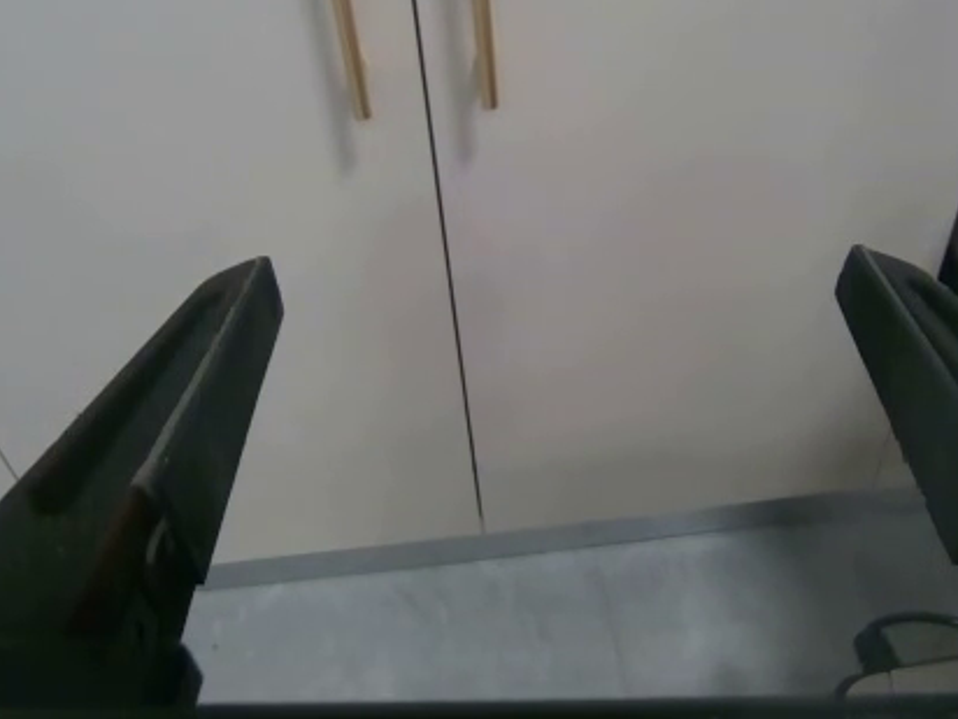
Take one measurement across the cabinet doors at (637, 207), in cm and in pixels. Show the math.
Physical size ≈ 41.0 cm
Edges: (445, 207), (954, 207)
Size in pixels = 954 - 445 = 509 px
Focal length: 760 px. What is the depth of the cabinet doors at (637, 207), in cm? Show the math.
Depth = focal length · physical size / size in pixels = 760 · 41.0 / 509 = 61.2 cm
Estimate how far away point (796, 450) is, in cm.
76.5
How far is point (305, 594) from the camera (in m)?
0.868
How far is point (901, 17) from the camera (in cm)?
51.9
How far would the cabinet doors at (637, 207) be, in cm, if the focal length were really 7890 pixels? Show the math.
Depth = focal length · physical size / size in pixels = 7890 · 41.0 / 509 = 635.5 cm
